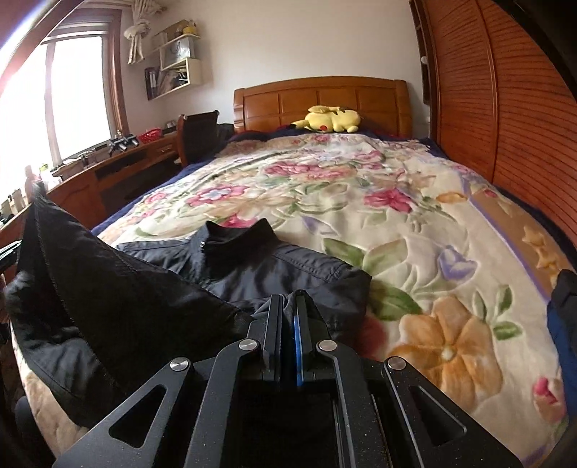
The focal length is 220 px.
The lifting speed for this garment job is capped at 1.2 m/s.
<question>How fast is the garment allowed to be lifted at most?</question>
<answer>1.2 m/s</answer>
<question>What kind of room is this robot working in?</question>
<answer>It is working in a bedroom.</answer>
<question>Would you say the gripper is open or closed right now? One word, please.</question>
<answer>Closed</answer>
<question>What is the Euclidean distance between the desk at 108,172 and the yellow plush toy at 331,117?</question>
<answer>It comes to 5 ft.</answer>
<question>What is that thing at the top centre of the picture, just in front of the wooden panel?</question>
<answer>A yellow plush toy</answer>
